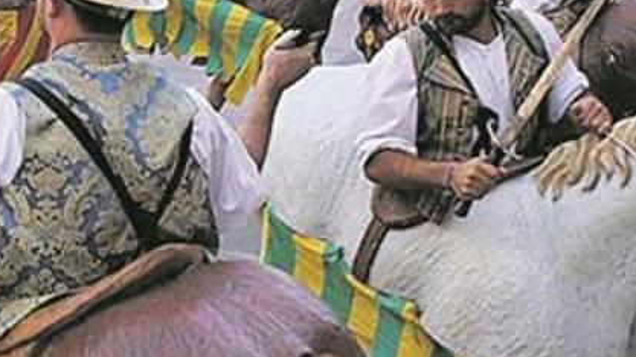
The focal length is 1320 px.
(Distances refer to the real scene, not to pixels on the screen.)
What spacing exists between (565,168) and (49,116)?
5.70 feet

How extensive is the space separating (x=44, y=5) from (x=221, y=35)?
222 inches

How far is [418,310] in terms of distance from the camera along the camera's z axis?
4017 millimetres

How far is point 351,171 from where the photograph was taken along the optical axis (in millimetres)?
4359

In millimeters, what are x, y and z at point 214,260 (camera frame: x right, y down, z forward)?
(-221, 174, 2811)

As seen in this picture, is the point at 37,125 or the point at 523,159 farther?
the point at 523,159

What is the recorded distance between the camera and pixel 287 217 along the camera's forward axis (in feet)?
14.8

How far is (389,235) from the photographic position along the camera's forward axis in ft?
13.4

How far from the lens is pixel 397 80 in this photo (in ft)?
12.5

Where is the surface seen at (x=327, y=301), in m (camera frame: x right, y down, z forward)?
(0.03, 0.39, 4.26)

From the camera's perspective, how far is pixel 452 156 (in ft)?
12.7

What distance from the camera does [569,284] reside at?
148 inches

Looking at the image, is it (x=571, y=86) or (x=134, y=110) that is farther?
(x=571, y=86)

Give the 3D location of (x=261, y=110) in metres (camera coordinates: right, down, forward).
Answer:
(-0.14, -0.17, 3.23)

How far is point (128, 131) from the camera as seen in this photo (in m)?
2.59

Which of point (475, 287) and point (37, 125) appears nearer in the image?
point (37, 125)

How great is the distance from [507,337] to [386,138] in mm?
656

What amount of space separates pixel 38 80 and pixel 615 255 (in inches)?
72.1

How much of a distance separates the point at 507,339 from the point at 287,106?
1377 millimetres

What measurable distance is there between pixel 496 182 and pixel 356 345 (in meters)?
1.28

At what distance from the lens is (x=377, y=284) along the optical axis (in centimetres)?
411
